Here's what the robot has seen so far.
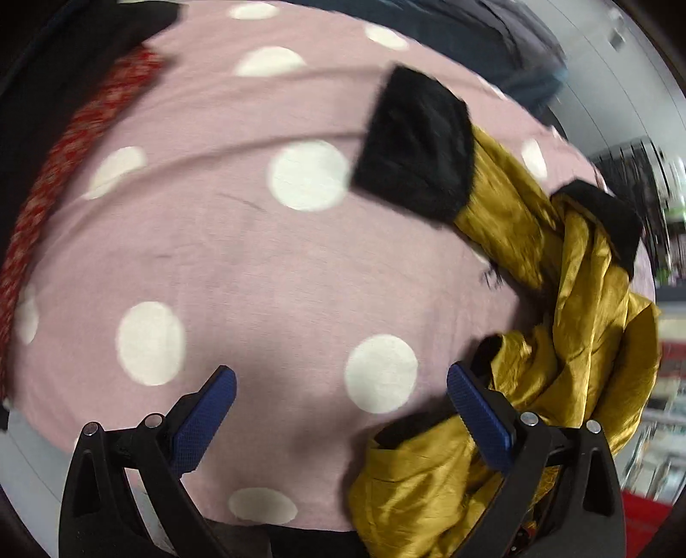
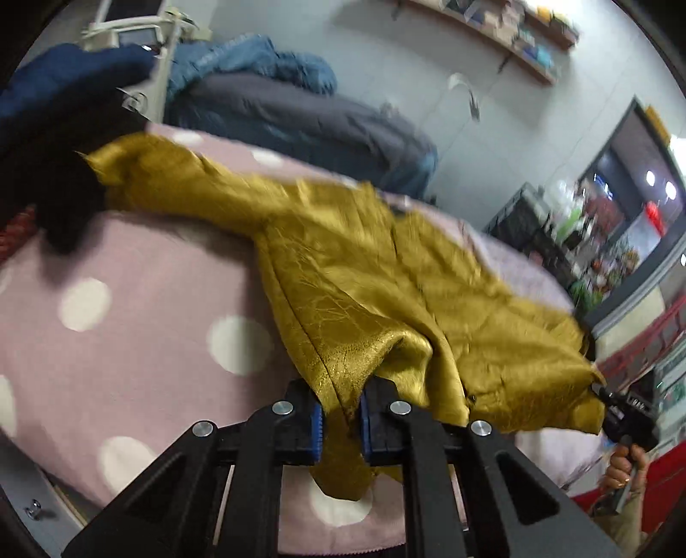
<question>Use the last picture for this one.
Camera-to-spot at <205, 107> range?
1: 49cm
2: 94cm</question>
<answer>2</answer>
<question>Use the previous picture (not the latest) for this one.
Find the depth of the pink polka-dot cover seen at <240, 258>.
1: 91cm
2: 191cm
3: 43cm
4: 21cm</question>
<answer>4</answer>
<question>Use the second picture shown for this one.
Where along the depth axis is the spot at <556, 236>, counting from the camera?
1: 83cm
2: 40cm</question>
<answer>1</answer>
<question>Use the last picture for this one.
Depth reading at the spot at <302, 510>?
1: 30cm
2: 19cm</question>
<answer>2</answer>
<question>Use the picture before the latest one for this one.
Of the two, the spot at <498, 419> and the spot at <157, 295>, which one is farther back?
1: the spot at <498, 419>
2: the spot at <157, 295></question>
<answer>2</answer>
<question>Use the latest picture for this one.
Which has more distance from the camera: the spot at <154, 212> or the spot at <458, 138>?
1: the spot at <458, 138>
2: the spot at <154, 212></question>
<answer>1</answer>
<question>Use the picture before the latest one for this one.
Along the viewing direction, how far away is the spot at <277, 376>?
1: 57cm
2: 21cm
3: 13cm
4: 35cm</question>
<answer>2</answer>
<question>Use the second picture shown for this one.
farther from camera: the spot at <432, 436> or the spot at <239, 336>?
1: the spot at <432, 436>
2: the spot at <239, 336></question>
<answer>2</answer>
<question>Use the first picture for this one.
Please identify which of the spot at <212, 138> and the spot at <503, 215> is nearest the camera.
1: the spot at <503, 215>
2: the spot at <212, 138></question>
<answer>2</answer>
